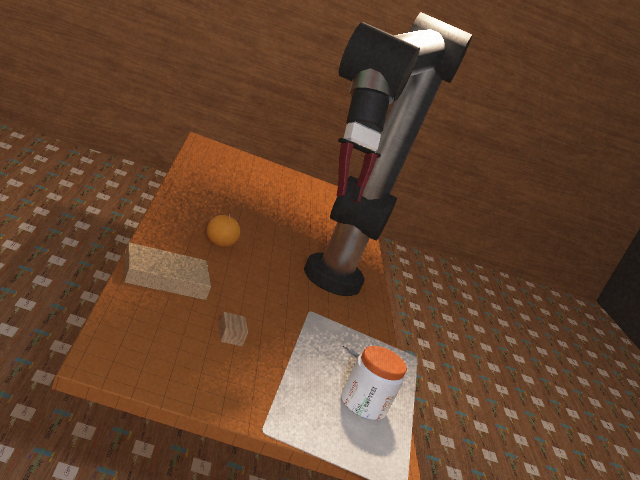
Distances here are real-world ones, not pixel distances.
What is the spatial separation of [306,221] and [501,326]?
1.997m

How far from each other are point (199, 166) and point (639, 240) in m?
3.177

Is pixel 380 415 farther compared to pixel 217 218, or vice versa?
pixel 217 218

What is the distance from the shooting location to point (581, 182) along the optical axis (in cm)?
433.5

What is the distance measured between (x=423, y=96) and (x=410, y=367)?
0.563 m

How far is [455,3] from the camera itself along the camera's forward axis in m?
3.791

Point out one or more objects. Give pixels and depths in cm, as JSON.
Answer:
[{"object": "box", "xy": [166, 271], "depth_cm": 151.5}, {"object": "jar", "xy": [374, 383], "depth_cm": 134.9}]

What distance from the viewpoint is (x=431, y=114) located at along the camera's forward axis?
13.214 ft

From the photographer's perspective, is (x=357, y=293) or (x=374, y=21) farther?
(x=374, y=21)

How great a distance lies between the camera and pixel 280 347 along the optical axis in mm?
1491

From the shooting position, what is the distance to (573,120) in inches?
163.79

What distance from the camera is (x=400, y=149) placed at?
1.688m

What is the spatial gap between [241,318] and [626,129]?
3375 mm

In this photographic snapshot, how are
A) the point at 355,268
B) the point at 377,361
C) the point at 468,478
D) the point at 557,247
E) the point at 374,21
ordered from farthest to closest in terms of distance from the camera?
the point at 557,247 > the point at 374,21 > the point at 468,478 > the point at 355,268 > the point at 377,361

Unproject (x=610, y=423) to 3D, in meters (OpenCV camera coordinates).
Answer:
(1.233, 0.779, 3.342)

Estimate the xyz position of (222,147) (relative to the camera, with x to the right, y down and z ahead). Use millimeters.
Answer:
(-296, -281, 2393)

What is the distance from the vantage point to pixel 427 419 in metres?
2.820

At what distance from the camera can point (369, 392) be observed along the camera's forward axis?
135.6 cm
